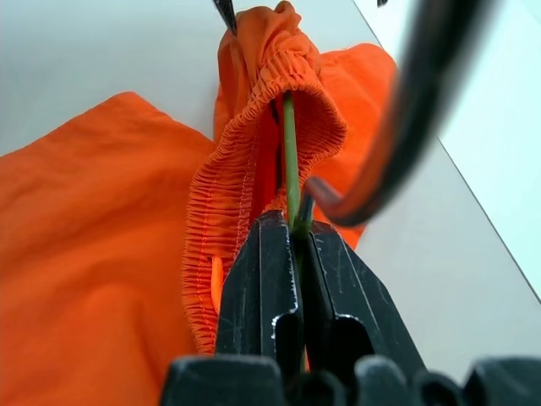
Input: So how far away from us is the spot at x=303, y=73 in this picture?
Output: 11.8 cm
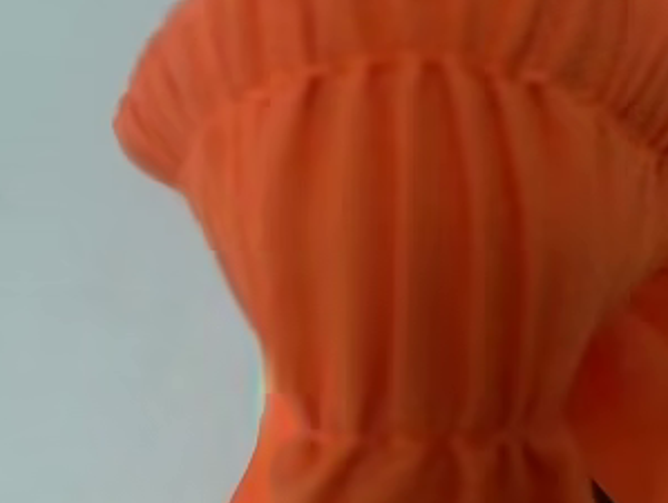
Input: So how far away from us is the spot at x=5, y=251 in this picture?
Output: 31.7 cm
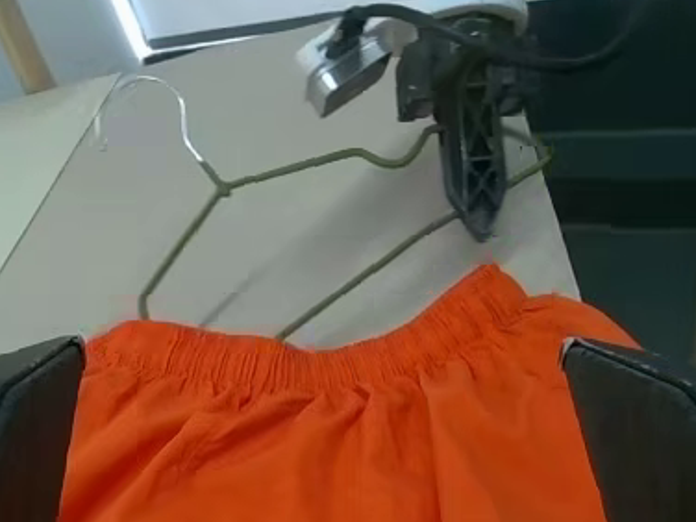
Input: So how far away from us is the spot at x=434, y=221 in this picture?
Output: 42.9 cm
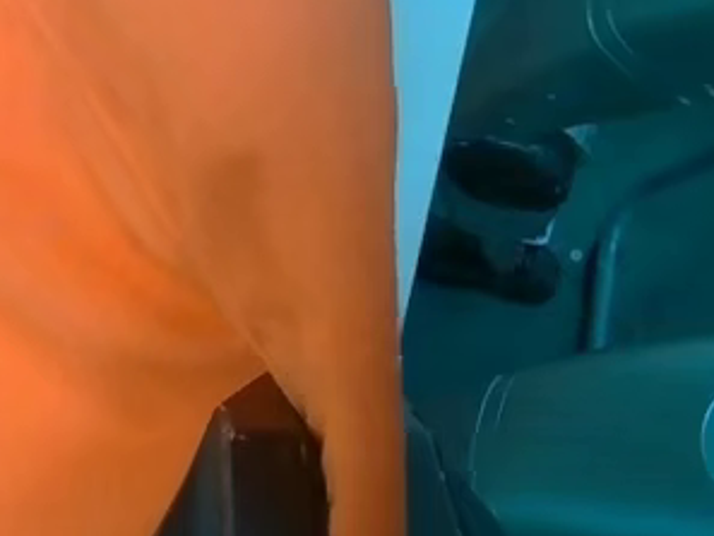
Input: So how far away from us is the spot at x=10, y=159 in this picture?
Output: 10.5 cm
